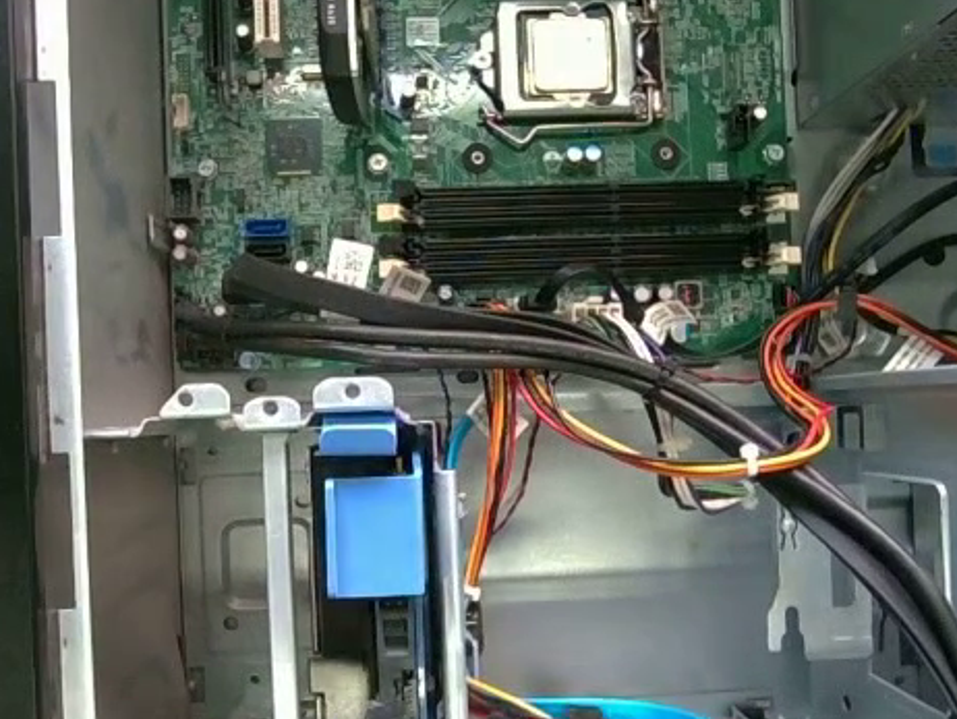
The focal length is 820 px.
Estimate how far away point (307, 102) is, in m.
0.321
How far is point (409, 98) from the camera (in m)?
0.318
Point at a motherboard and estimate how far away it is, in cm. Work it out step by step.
Pixel: (440, 102)
Endpoints: (168, 129), (788, 129)
Size in the image = 788 − 168 = 620 px
Real size ≈ 24.7 cm
Distance from the camera = focal length × real size / size in the image = 820 × 24.7 / 620 = 32.7 cm
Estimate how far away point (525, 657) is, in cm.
33.8
